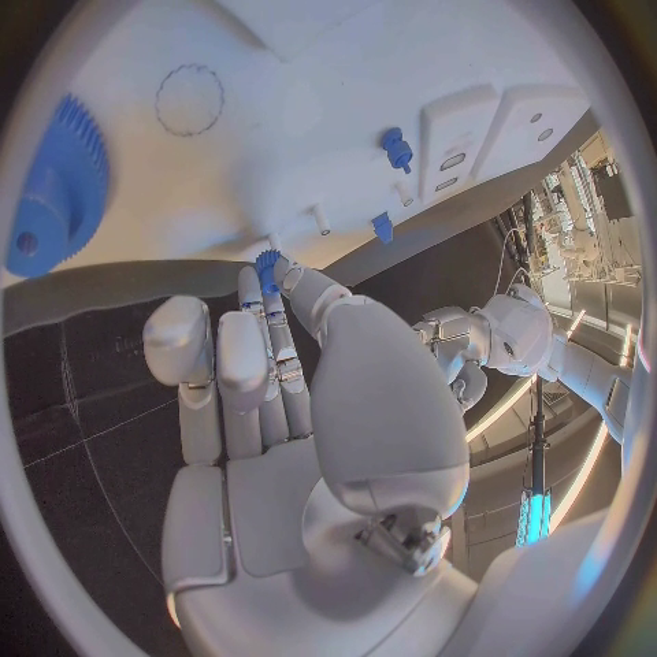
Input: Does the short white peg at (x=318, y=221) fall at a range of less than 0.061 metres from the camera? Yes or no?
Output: No.
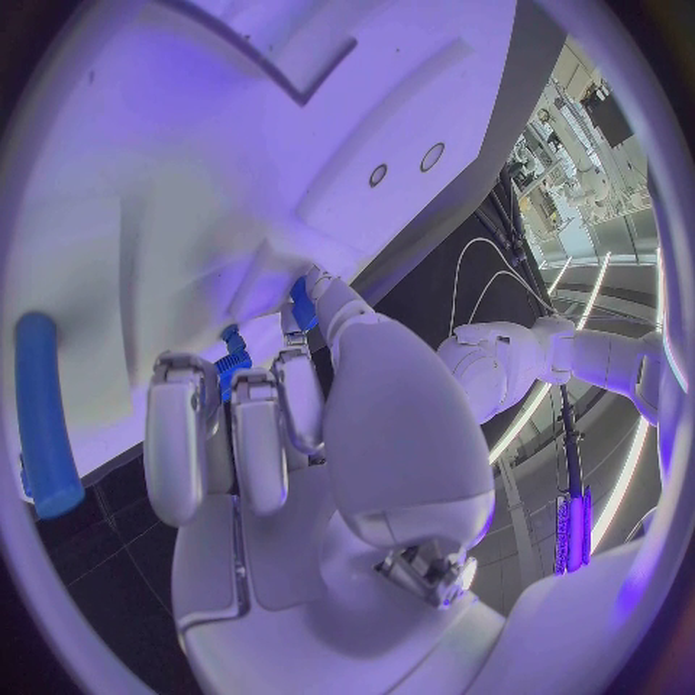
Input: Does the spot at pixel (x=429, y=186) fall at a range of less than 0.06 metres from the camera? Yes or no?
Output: No.
